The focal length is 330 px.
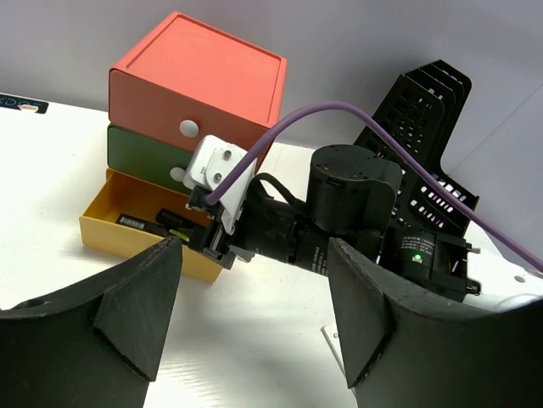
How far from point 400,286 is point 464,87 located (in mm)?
725

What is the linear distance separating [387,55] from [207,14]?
36.1 centimetres

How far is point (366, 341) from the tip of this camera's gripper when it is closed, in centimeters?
7.0

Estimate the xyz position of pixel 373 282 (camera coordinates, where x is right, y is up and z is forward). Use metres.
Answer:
(0.030, -0.021, 0.091)

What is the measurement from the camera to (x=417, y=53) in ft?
2.21

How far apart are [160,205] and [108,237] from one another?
0.11 m

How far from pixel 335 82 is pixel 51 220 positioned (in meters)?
0.57

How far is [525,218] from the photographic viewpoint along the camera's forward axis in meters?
0.80

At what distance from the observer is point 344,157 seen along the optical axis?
26.0 cm

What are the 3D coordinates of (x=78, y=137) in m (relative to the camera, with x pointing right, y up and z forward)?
(-0.317, 0.119, 0.560)

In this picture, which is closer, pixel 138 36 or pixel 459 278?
pixel 459 278

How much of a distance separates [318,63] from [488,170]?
58.8cm

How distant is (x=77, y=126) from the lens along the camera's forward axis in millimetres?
576

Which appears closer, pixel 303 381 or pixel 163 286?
pixel 163 286

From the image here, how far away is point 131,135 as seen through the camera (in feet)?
1.31

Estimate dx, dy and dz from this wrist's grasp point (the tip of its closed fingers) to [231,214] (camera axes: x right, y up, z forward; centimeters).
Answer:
(-2.3, 1.1, 13.1)

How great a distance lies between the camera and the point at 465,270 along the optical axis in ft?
0.85

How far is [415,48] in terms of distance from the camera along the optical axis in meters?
0.66

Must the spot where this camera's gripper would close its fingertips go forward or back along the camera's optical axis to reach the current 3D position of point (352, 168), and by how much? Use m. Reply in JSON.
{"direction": "forward", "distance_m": 0.099}

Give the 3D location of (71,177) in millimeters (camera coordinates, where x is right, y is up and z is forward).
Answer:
(-295, 46, 503)

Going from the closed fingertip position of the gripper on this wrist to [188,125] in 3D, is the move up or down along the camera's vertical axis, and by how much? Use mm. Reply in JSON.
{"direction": "up", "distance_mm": 109}

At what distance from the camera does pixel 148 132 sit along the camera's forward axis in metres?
0.39

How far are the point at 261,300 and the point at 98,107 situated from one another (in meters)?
0.47

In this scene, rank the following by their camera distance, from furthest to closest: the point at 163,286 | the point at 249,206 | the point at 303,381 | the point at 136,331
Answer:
the point at 303,381
the point at 249,206
the point at 163,286
the point at 136,331

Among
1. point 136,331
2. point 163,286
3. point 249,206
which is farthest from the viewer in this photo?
point 249,206

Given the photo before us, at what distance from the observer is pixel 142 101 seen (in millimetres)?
365

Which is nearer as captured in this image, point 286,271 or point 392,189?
point 392,189
